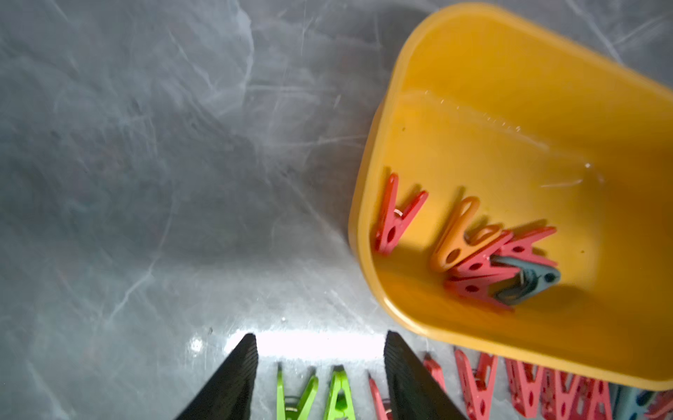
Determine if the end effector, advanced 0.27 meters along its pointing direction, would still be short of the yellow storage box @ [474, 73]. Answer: No
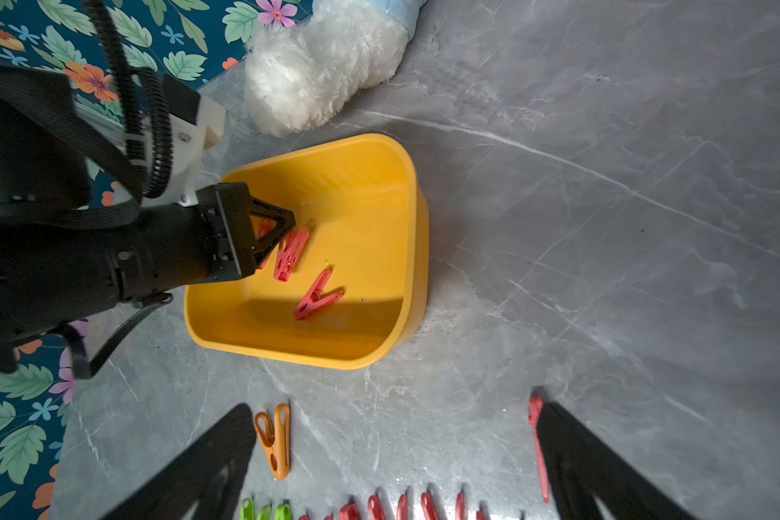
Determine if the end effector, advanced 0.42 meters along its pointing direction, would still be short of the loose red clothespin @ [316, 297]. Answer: No
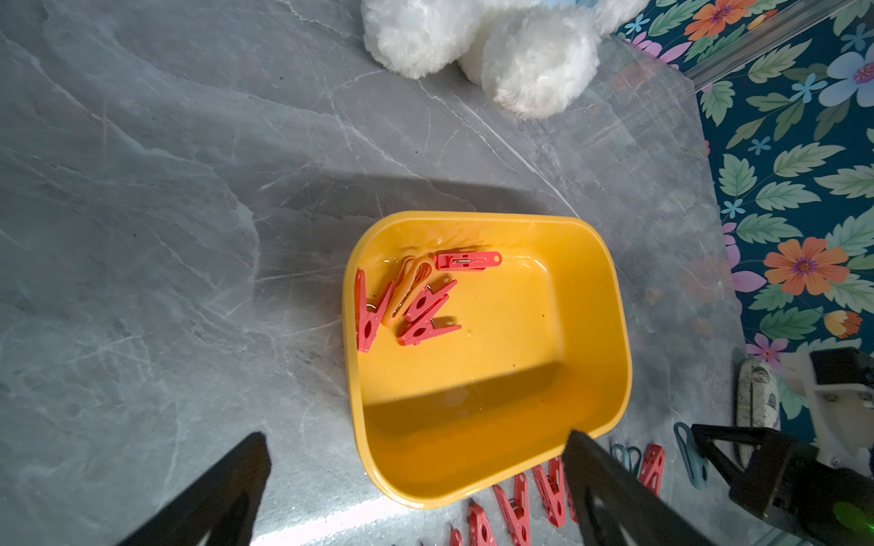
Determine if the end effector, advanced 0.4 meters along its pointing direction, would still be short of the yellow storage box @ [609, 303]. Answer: No
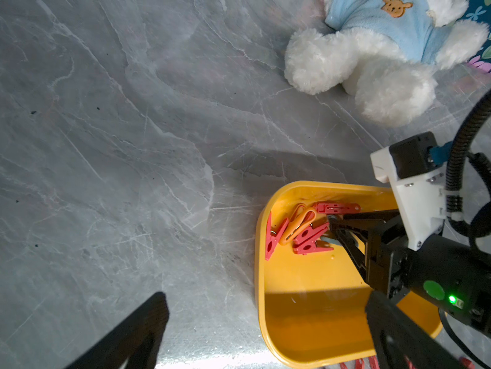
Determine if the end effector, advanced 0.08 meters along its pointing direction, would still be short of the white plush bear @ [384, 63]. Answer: Yes
